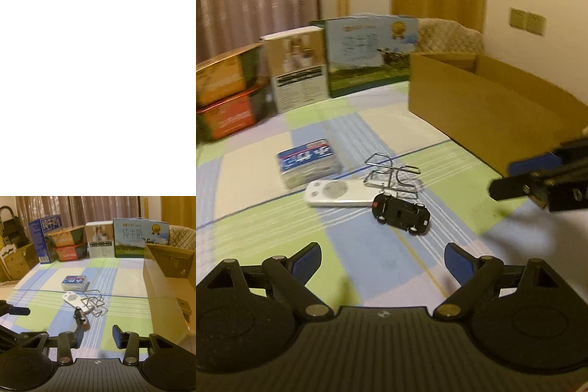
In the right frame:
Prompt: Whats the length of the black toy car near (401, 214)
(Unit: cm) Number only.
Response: 6.7

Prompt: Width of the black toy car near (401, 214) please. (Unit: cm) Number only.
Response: 3.1

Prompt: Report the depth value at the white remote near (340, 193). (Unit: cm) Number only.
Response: 27.1

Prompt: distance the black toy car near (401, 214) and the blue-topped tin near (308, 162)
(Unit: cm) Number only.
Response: 13.9

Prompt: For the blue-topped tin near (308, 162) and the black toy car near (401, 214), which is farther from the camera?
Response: blue-topped tin

